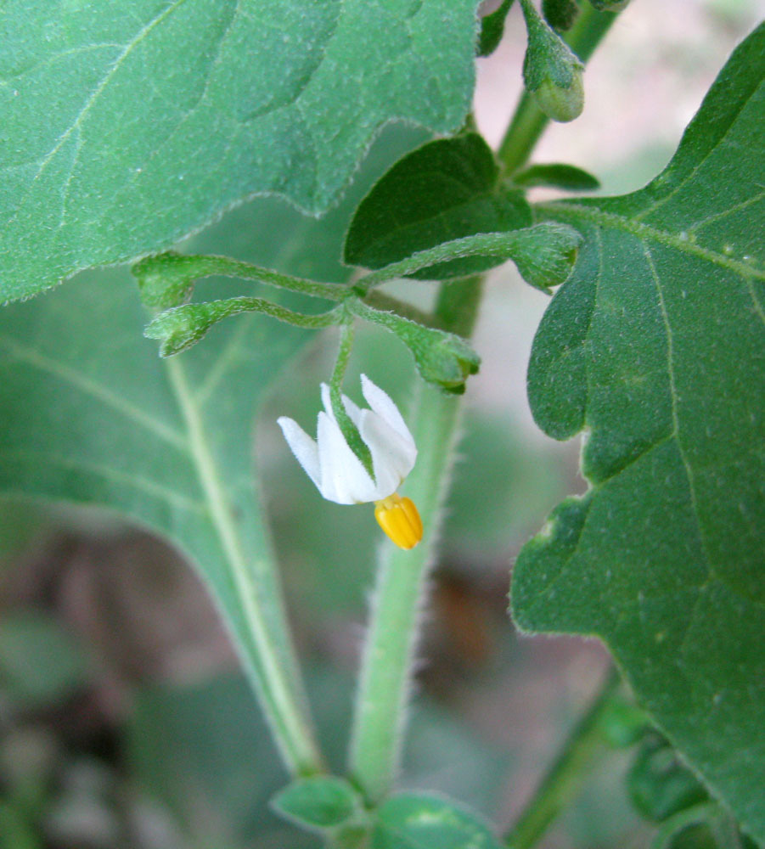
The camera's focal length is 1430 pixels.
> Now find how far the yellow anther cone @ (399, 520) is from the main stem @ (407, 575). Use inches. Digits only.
0.7
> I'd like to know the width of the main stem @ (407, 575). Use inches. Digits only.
0.1
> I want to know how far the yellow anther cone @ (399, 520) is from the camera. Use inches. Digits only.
2.8
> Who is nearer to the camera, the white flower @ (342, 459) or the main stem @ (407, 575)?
white flower
